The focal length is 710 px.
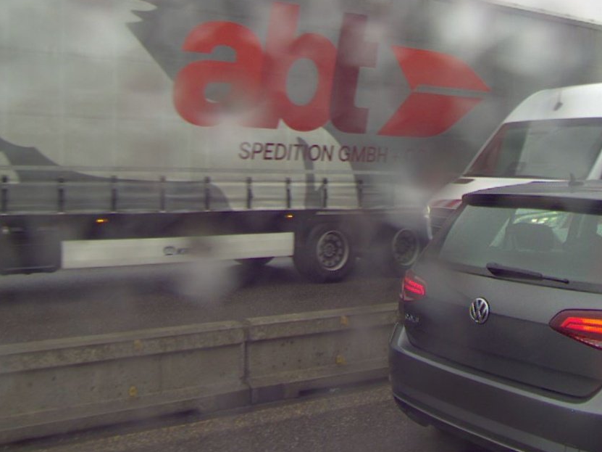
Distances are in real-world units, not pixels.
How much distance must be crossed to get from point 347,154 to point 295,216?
43.5 inches

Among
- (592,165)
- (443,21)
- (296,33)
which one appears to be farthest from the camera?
(443,21)

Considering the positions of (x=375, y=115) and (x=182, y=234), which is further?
(x=182, y=234)

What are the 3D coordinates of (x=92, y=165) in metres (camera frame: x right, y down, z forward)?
(-2.33, -0.65, 7.80)

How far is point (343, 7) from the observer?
31.3 feet

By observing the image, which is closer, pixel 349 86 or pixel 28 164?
pixel 28 164

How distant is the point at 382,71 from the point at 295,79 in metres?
1.45

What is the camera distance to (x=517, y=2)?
1137cm

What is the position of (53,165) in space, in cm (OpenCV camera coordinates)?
(-268, -62, 754)

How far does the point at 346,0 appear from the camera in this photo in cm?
945

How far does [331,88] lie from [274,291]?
271cm

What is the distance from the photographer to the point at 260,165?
9.02m

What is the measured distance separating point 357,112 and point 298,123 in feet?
3.02

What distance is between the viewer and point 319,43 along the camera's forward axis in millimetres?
9379

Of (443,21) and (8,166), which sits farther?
(443,21)

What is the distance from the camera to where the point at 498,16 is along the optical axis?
36.5ft

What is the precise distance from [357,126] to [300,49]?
1311mm

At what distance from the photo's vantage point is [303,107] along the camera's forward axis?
9380mm

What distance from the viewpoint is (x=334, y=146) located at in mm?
9656

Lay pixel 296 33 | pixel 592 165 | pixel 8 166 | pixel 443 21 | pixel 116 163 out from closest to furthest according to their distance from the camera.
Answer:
pixel 8 166 < pixel 116 163 < pixel 592 165 < pixel 296 33 < pixel 443 21

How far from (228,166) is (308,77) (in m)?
1.66

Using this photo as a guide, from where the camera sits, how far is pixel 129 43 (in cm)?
791

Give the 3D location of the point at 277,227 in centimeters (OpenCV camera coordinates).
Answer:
(-32, 1, 937)
